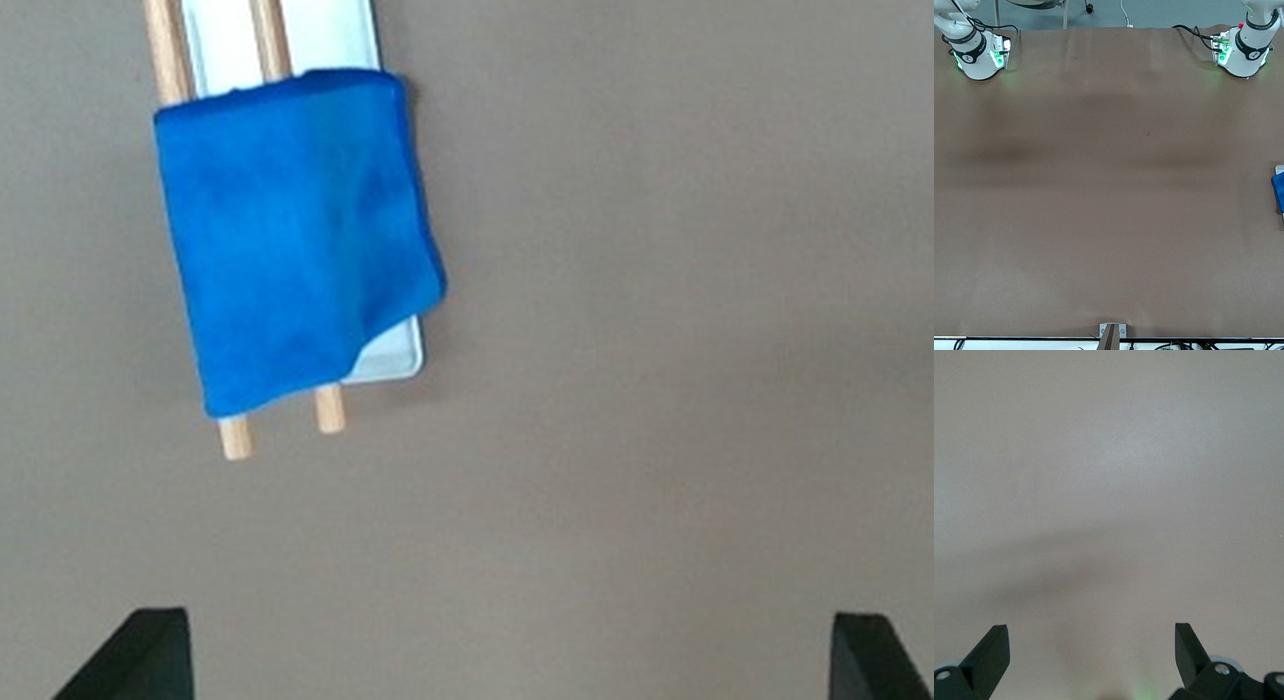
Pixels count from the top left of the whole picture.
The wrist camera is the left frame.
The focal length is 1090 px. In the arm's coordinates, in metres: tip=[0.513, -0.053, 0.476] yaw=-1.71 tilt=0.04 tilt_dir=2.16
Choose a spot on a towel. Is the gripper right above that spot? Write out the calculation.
Towel: pixel (291, 254)
Where the gripper would land: (588, 281)
Offset right in the image: about -0.140 m
Offset up in the image: about 0.030 m
Image right, in the arm's axes = (cos(yaw), sin(yaw)) = (cos(-1.71), sin(-1.71)) = (-0.139, -0.990)
Image up, in the arm's axes = (-sin(yaw), cos(yaw)) = (0.990, -0.139)
Move = offset right * image right + offset up * image up = -0.140 * (-0.139, -0.990) + 0.030 * (0.990, -0.139) = (0.049, 0.134) m
Goal = tip + move = (0.513, -0.053) + (0.049, 0.134) = (0.562, 0.081) m
Length of the move = sqrt(0.049^2 + 0.134^2) = 0.143 m
Lined up (within 0.02 m)? 0.143 >= 0.02, so no
